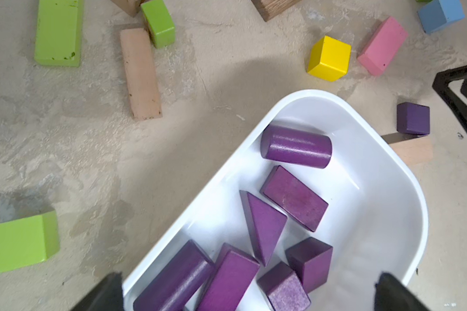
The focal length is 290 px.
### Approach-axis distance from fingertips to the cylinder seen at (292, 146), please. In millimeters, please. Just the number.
155

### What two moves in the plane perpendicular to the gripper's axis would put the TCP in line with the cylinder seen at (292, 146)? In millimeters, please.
right by 36, then down by 46

